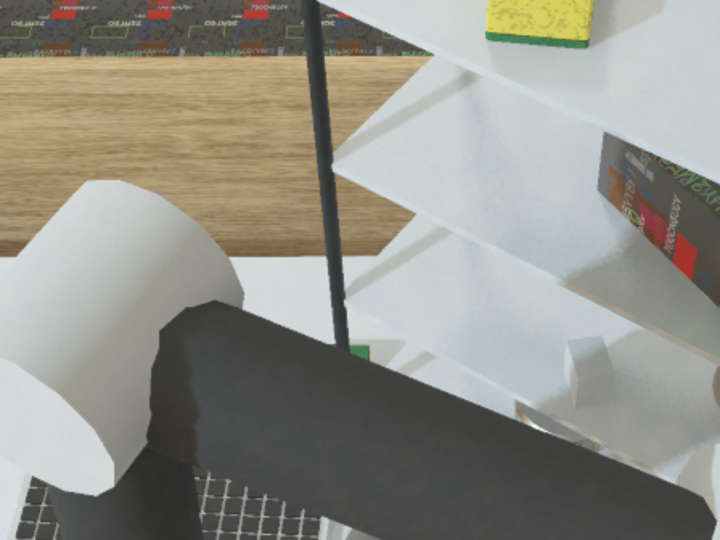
The surface at column 675, row 198 sits 92.8 centimeters from the camera.
The surface at column 301, row 108 appears at a camera distance of 167.4 centimeters.
Measured in 3D, the distance from the surface at column 40, row 524 to the surface at column 378, row 155 is 55.5 centimeters.
